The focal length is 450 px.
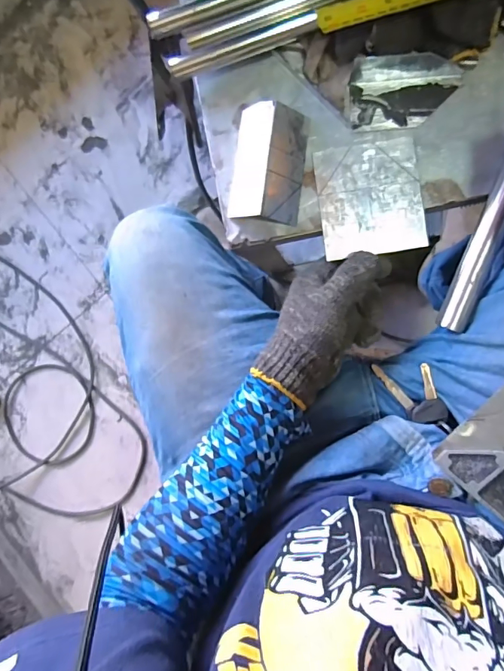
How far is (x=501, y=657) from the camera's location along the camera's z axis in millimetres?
267

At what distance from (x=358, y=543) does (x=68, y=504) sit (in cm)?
86.3

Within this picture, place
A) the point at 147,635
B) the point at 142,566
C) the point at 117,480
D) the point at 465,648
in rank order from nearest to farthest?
the point at 465,648, the point at 147,635, the point at 142,566, the point at 117,480

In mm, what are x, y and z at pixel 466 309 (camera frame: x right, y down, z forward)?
(187, -23, 381)

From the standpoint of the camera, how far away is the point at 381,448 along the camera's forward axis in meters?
0.40

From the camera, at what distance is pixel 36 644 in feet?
0.99

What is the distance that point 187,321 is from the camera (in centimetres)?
43.8

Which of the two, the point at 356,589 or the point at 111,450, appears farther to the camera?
the point at 111,450

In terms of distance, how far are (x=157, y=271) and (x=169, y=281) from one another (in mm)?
16

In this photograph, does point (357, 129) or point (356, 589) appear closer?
point (356, 589)

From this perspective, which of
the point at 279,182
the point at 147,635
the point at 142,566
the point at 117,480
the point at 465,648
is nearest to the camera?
the point at 465,648

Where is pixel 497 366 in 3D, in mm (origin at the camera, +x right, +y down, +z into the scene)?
(202, 25, 362)

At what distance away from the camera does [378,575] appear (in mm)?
285

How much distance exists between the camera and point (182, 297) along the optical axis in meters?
0.44

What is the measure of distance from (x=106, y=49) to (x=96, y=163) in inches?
9.35

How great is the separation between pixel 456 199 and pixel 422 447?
0.23 m

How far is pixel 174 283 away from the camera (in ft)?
1.45

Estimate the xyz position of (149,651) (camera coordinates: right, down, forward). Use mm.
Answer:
(-61, 190, 288)

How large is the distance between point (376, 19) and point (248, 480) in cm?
38.7

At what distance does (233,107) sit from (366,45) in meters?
0.13

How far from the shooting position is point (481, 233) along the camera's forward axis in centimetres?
37.3

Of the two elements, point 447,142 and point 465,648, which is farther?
point 447,142

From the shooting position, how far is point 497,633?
0.28 m
